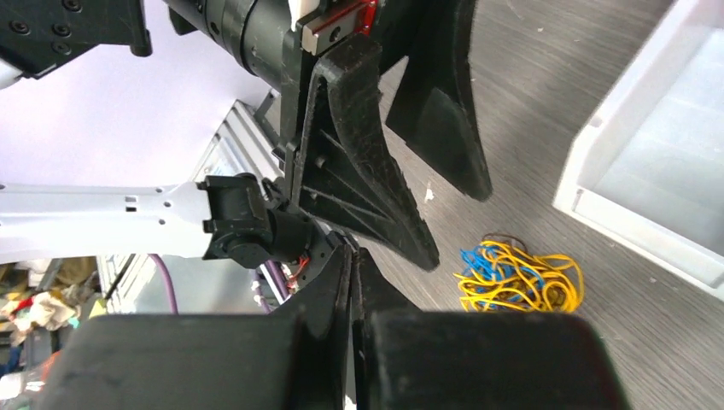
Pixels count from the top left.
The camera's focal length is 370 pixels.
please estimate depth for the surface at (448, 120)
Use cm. about 19.4 centimeters
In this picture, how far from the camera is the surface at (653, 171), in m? about 0.274 meters
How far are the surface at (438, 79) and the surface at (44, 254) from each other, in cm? about 33.3 centimeters
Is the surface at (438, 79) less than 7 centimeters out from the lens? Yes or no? no
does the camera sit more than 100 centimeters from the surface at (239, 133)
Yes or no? no
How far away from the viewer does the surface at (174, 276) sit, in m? about 0.679 meters
